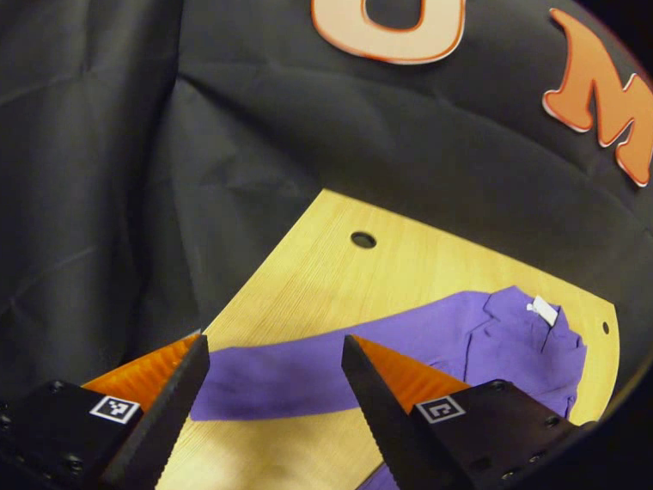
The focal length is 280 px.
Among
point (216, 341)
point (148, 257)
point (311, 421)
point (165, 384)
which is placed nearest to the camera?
point (165, 384)

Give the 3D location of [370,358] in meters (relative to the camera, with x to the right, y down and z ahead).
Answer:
(0.024, 0.065, 0.128)

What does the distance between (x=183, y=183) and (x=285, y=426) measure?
0.687 meters

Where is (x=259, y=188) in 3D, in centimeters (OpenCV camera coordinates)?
(-17.4, -16.9, 69.7)

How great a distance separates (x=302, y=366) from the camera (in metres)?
0.301

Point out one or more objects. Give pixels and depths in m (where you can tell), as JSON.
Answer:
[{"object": "wooden worktop", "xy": [320, 276], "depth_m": 0.471}, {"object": "purple shirt", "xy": [500, 336]}]

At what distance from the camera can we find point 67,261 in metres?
0.378

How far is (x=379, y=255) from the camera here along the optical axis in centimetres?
54.8

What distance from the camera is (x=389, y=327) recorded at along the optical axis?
1.236 feet

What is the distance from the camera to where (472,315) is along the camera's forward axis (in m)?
0.450

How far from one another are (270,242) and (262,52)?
55.3 cm

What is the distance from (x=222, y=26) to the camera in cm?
40.6

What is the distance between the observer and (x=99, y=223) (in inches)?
17.65

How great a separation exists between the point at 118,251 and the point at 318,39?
2.308 feet

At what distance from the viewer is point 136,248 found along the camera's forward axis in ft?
1.929

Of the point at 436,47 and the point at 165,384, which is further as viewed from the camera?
the point at 436,47

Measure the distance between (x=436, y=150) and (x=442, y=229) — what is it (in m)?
0.246

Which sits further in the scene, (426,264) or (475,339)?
(426,264)
